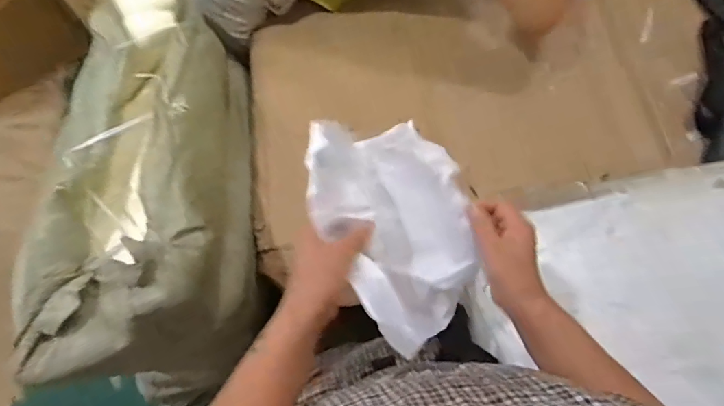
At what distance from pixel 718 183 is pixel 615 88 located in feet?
0.821

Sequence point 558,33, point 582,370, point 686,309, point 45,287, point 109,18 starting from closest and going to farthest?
point 582,370
point 45,287
point 686,309
point 109,18
point 558,33

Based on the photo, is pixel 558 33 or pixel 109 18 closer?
pixel 109 18

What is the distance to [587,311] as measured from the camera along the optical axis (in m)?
0.688

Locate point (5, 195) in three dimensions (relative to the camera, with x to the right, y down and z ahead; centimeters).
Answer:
(-119.2, -2.5, 157.6)

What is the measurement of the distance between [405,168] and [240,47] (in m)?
0.667

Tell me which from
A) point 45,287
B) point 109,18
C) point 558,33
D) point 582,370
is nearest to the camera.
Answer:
point 582,370

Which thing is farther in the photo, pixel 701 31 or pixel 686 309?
pixel 701 31

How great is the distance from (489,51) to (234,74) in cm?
52.2

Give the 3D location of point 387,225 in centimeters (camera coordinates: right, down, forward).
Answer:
(3.2, 2.8, 57.9)

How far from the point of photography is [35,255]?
1.982ft

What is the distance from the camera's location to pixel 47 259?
605 mm

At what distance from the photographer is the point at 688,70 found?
90.3cm

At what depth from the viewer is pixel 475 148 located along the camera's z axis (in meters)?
0.926

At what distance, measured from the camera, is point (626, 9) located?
3.122 feet

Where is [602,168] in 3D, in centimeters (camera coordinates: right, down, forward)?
(43.3, -6.3, 85.0)

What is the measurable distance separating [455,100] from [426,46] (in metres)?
0.119

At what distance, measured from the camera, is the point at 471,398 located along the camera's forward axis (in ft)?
0.991

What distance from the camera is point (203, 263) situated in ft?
2.001

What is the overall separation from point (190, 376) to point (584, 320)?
2.689 ft

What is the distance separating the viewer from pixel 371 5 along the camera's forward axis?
1129 millimetres

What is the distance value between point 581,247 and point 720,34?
57.7 centimetres

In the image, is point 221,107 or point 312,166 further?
point 221,107
